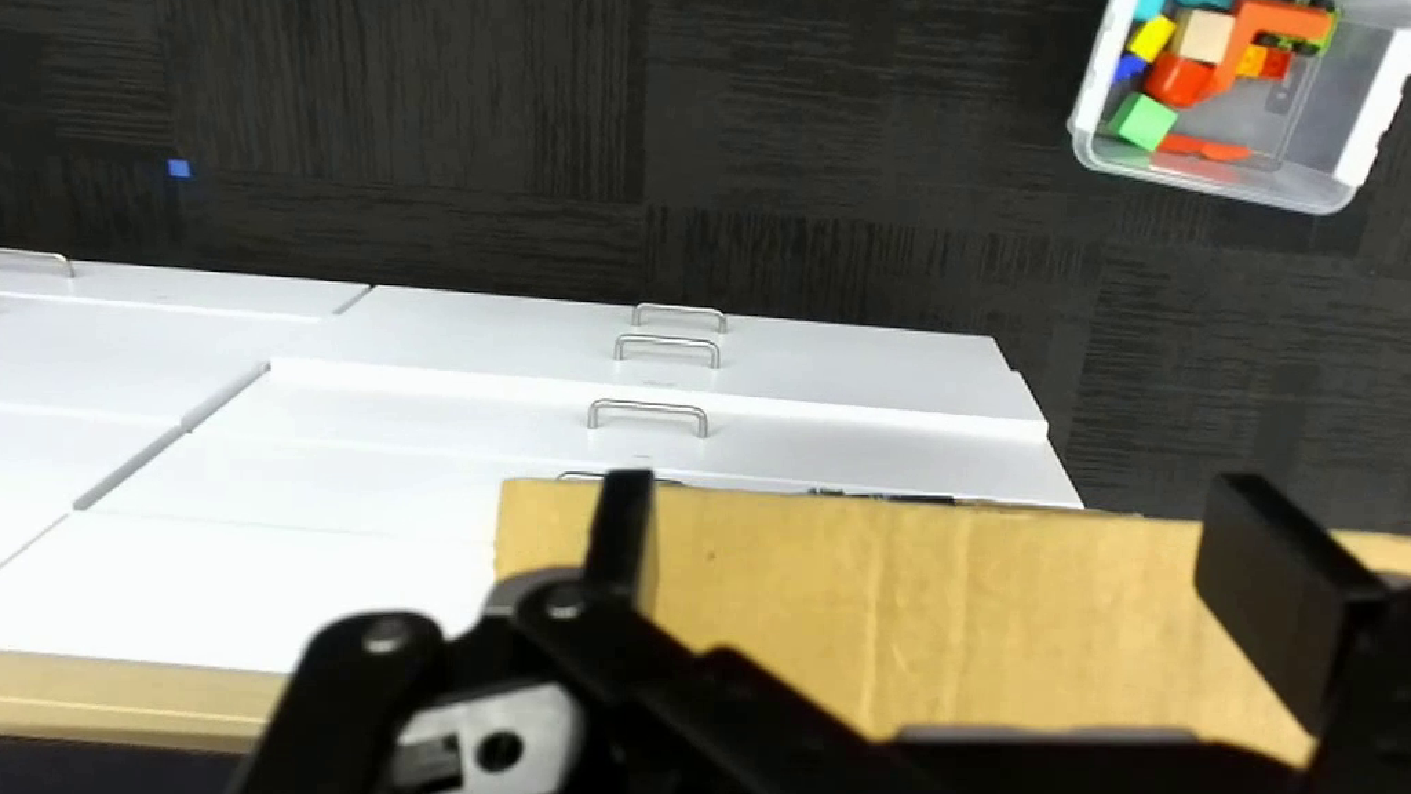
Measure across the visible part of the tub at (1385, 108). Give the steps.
Real size ≈ 34.5 cm
Edge pixels: (1094, 44), (1395, 109)
Size in pixels = √((1395 − 1094)² + (109 − 44)²) = 308 px
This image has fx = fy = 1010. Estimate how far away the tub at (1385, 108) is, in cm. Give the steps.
Distance = focal length × real size ÷ size in pixels = 1010 × 34.5 ÷ 308 = 113.1 cm
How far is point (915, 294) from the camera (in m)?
1.374
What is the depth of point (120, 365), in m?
0.989
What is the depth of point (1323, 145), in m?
1.201
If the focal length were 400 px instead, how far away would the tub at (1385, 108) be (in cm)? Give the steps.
Distance = focal length × real size ÷ size in pixels = 400 × 34.5 ÷ 308 = 44.8 cm
